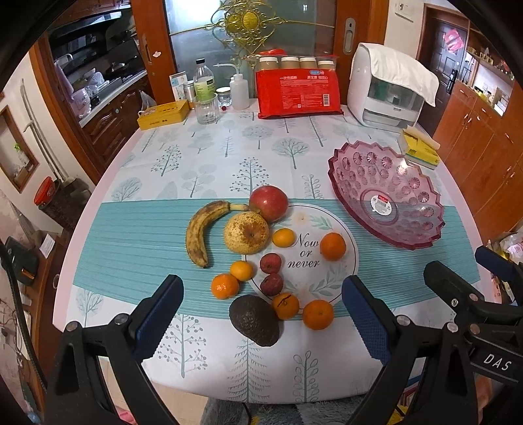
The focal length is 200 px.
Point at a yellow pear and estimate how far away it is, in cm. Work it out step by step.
Pixel: (246, 232)
Edges: (223, 237), (269, 229)
Apparent span = √((269 − 223)² + (237 − 229)²) = 47 px
Real span ≈ 7.1 cm
Depth = focal length × real span ÷ apparent span = 200 × 7.1 ÷ 47 = 30.2 cm
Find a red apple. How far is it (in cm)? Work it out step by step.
Pixel: (268, 203)
Edges: (253, 190), (285, 214)
Apparent span = √((285 − 253)² + (214 − 190)²) = 40 px
Real span ≈ 6.6 cm
Depth = focal length × real span ÷ apparent span = 200 × 6.6 ÷ 40 = 33.0 cm
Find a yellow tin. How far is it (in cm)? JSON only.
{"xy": [163, 114], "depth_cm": 56.8}
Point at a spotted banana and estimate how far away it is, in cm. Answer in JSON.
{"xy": [198, 235], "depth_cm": 32.7}
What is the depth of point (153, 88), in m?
0.635
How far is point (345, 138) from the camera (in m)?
0.518
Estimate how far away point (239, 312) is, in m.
0.234
